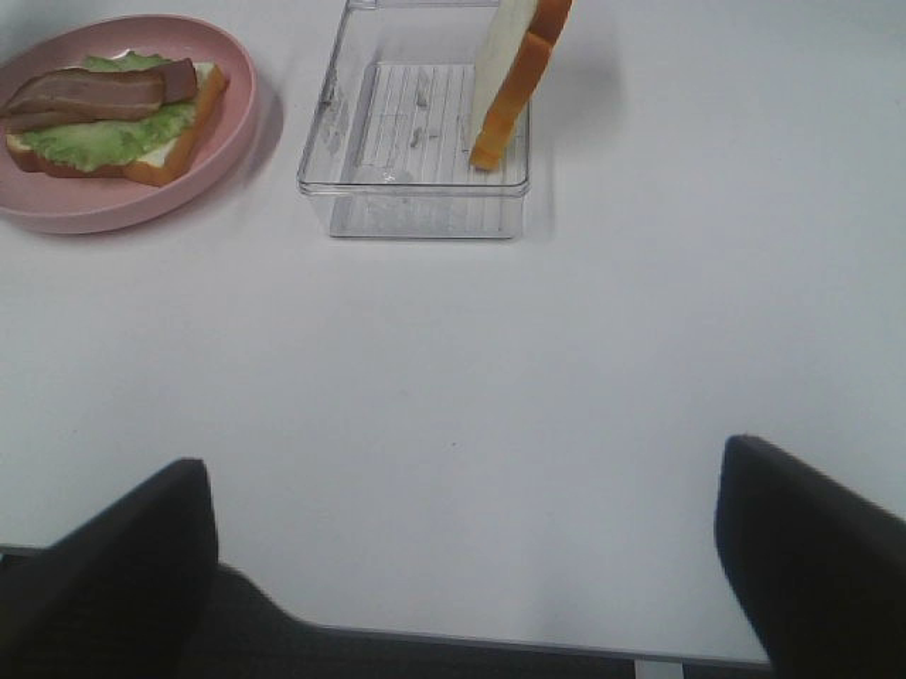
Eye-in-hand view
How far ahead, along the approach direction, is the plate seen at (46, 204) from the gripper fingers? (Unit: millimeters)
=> 354 mm.
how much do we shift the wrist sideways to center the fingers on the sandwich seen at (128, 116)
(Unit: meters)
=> Left by 0.200 m.
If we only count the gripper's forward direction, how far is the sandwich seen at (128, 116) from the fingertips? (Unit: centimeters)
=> 37.3 cm.
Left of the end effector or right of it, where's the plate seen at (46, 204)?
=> Left.
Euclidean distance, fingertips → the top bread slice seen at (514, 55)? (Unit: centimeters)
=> 31.8 cm.
